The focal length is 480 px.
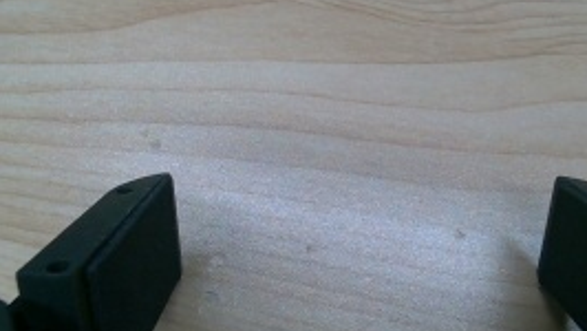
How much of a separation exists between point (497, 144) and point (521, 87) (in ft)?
0.068

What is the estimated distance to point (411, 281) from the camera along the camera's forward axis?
0.103m

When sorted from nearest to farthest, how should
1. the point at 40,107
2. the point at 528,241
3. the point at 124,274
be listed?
the point at 124,274 < the point at 528,241 < the point at 40,107

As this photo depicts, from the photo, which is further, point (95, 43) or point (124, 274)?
point (95, 43)

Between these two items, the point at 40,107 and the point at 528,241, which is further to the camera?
the point at 40,107

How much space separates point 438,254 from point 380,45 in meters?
0.062

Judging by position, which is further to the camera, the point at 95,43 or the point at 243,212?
the point at 95,43

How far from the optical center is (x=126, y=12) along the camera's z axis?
143 mm

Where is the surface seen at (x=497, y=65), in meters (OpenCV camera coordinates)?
(0.057, -0.028, 0.131)

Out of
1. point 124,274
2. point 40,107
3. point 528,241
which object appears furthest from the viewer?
point 40,107

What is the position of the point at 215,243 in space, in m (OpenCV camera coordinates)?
(-0.017, 0.018, 0.108)

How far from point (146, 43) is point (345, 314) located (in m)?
0.092

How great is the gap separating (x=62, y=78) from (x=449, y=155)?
0.338 feet

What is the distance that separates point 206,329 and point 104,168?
1.85 inches

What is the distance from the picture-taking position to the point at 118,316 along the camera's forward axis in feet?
0.226

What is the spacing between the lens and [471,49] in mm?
134

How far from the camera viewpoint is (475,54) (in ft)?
0.437

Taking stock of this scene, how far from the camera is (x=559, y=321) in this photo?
0.318 feet

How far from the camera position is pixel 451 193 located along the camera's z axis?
11.3cm

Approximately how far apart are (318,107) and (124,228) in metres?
0.066

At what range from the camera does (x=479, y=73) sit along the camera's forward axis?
130 millimetres

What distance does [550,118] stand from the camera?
0.123 metres

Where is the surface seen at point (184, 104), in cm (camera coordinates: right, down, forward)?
(-2.8, -1.6, 12.7)
